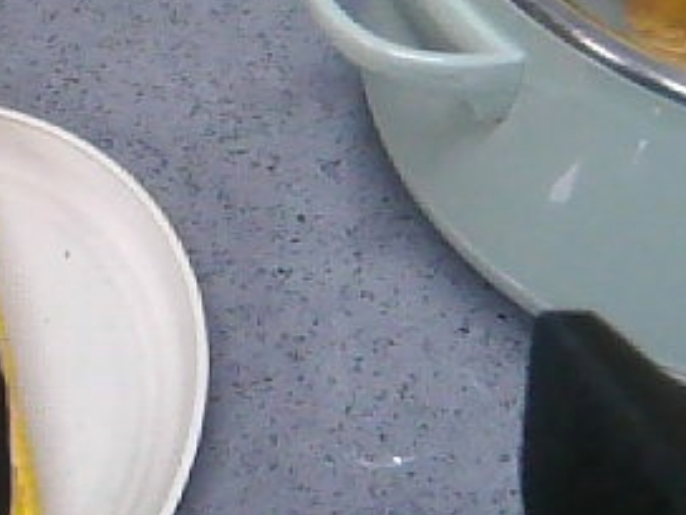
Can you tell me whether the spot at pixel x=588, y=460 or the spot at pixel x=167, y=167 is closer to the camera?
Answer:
spot at pixel x=588, y=460
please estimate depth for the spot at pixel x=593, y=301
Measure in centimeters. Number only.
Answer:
34.4
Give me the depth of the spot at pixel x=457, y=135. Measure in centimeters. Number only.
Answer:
34.2
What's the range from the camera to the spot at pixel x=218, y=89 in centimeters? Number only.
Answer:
44.7
